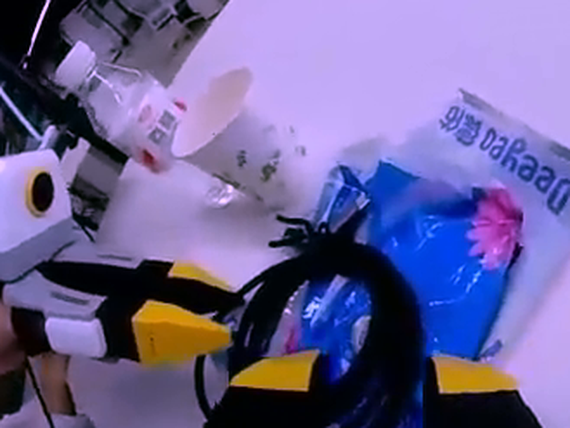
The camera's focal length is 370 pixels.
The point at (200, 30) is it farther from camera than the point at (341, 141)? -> yep
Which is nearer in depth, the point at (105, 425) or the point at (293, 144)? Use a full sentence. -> Comparing the point at (105, 425) and the point at (293, 144), the smaller distance from the camera belongs to the point at (293, 144).
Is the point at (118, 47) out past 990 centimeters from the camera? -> nope
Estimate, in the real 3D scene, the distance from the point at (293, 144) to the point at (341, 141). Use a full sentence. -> The distance from the point at (293, 144) to the point at (341, 141) is 3.9 centimeters.
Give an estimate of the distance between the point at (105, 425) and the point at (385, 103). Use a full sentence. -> The direct distance between the point at (105, 425) and the point at (385, 103) works out to 40.4 centimeters.
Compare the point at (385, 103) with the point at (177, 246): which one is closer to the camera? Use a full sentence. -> The point at (385, 103) and the point at (177, 246) differ in depth, and the closer of them is the point at (385, 103).
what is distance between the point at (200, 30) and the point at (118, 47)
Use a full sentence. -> The actual distance between the point at (200, 30) and the point at (118, 47) is close to 166.2 centimeters.
